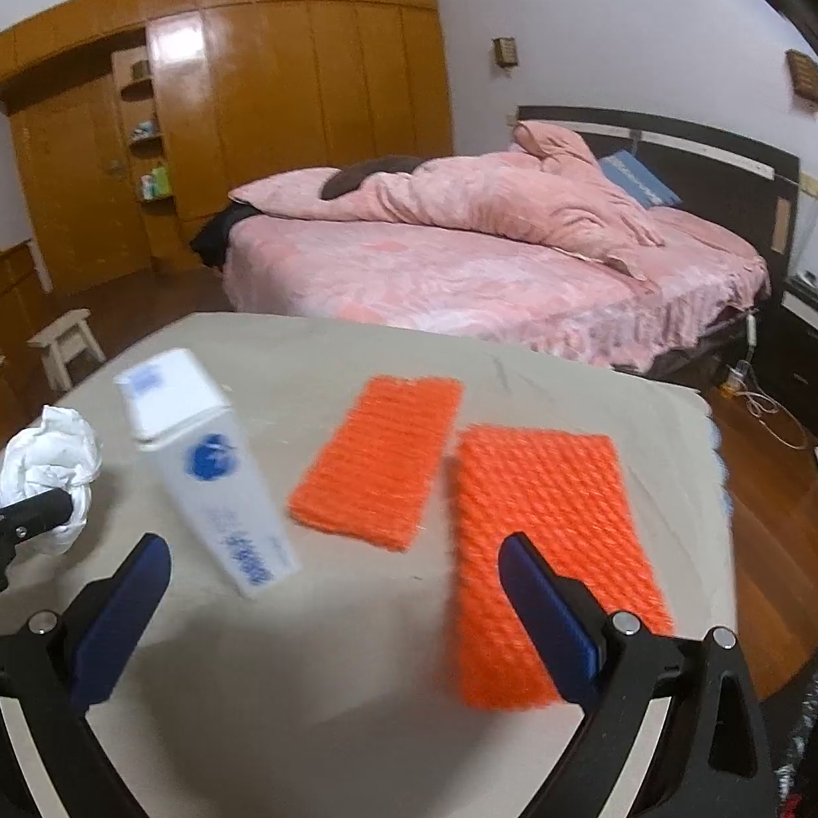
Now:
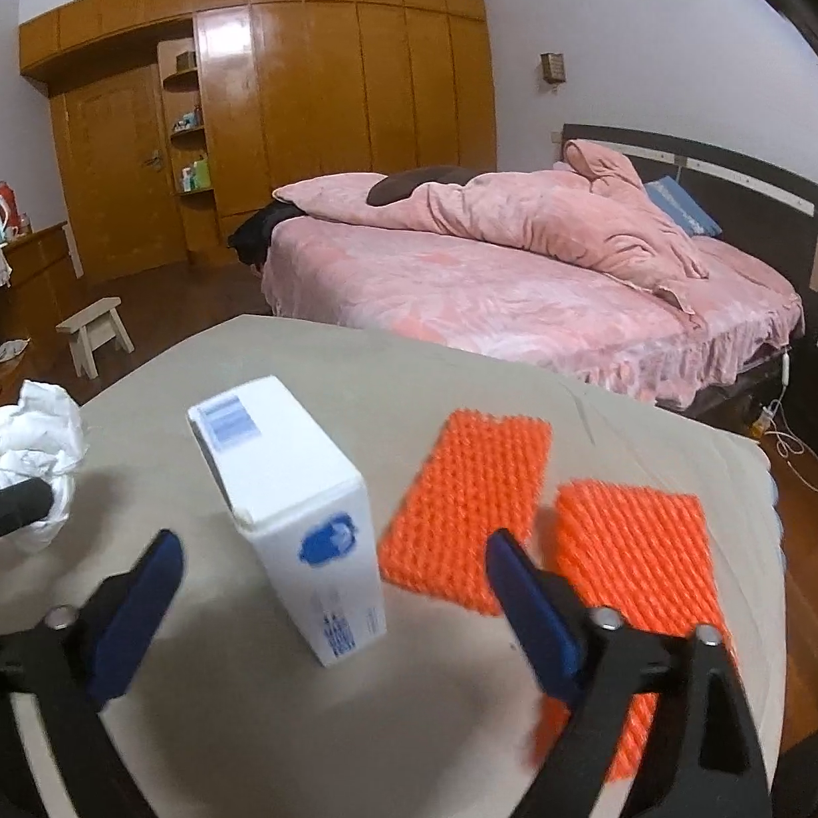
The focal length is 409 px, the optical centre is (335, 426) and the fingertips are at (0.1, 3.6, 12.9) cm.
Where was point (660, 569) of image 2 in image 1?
[566, 504]
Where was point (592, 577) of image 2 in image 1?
[490, 511]
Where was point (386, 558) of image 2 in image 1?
[295, 502]
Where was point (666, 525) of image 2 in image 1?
[573, 464]
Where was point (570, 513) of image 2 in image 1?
[467, 455]
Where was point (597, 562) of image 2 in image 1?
[496, 498]
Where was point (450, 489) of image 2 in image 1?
[358, 443]
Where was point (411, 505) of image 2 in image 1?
[321, 458]
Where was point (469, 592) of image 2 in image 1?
[371, 528]
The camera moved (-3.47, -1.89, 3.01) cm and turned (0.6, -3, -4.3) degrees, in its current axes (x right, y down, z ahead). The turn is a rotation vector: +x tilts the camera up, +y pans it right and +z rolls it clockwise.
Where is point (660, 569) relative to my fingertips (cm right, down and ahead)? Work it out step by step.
Same point in image 1: (566, 504)
Lens distortion: too large to triangulate
Estimated depth ≈ 13.6 cm
Right of the camera ≈ 15.1 cm
Down from the camera ≈ 6.6 cm
Offset = (right, down, depth) − fingertips = (15.1, 6.6, 13.6) − (0.1, 3.6, 12.9) = (15.0, 3.0, 0.7) cm
Would closing now pinch that exact spot? no
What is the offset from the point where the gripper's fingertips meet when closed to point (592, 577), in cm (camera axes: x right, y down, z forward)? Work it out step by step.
Same point in image 1: (490, 511)
Lens distortion: too large to triangulate
Estimated depth ≈ 14.2 cm
Right of the camera ≈ 11.1 cm
Down from the camera ≈ 6.5 cm
Offset = (right, down, depth) − fingertips = (11.1, 6.5, 14.2) − (0.1, 3.6, 12.9) = (11.0, 2.9, 1.3) cm
Would closing now pinch that exact spot? no
